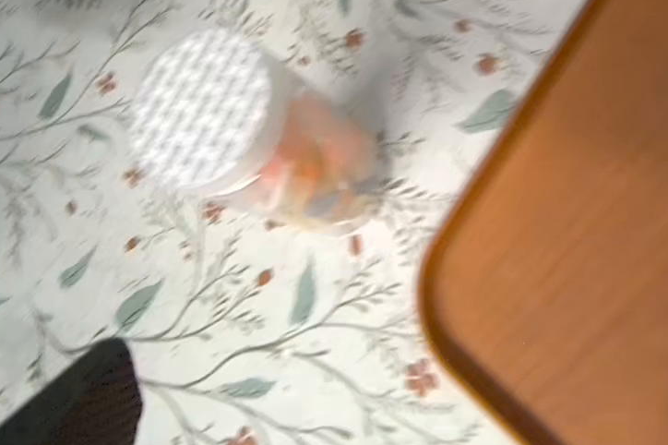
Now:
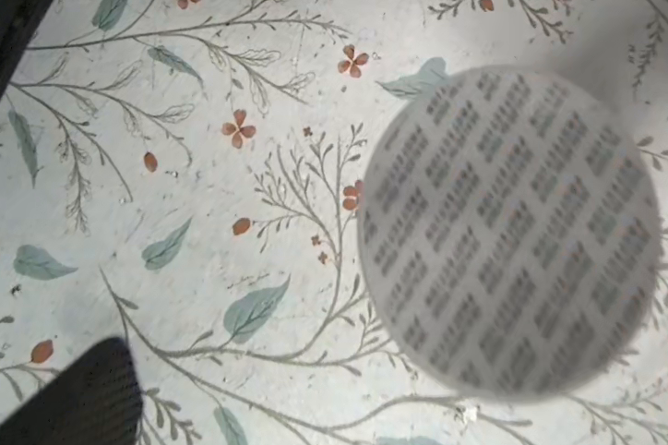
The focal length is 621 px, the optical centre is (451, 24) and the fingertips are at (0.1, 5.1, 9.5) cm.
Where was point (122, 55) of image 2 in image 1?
[57, 135]
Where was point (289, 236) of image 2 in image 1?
[165, 245]
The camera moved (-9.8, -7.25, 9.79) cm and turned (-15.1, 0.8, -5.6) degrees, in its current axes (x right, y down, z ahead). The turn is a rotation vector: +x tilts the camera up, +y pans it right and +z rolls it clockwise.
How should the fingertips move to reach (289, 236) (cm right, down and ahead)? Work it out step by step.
In image 1: (165, 245)
Lens distortion: small
Corrected for the turn = (165, 245) rotated by (15.1, -0.8, 5.6) degrees = (157, 46)
Shift in y = 46 − 236 = -190 px
Pixels from centre = 46 − 24 = 22 px
Depth = (focal length × move down − pixels from centre × move ahead) / shift = (621 × (-7.25) − 22 × 9.79) / (-190) = (-4502.25 − 215.38) / (-190) = -4717.63 / (-190) = 24.8 cm
Right of the camera ≈ -6.5 cm
Down from the camera ≈ 7.9 cm
From the fingertips = (right, down, depth) − fingertips = (-6.5, 7.9, 24.8) − (0.1, 5.1, 9.5) = (-6.6, 2.8, 15.3) cm
Between the fingers? no
